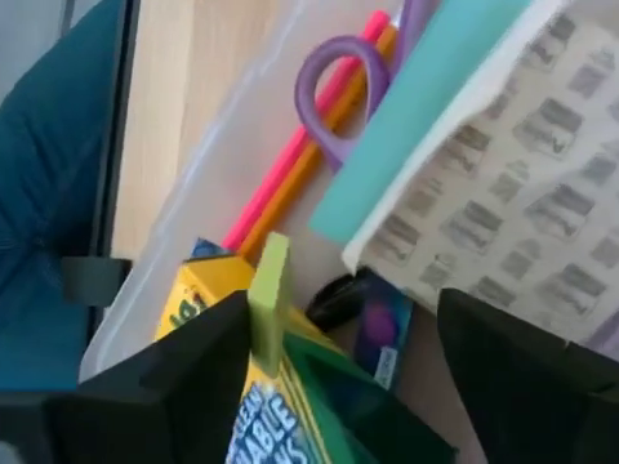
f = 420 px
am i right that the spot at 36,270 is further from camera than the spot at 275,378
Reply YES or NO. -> YES
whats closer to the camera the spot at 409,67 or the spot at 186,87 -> The spot at 409,67
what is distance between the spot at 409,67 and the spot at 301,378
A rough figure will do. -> ~9 cm
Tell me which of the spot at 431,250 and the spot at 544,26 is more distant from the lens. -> The spot at 431,250
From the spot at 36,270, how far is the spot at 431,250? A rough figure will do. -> ~59 cm
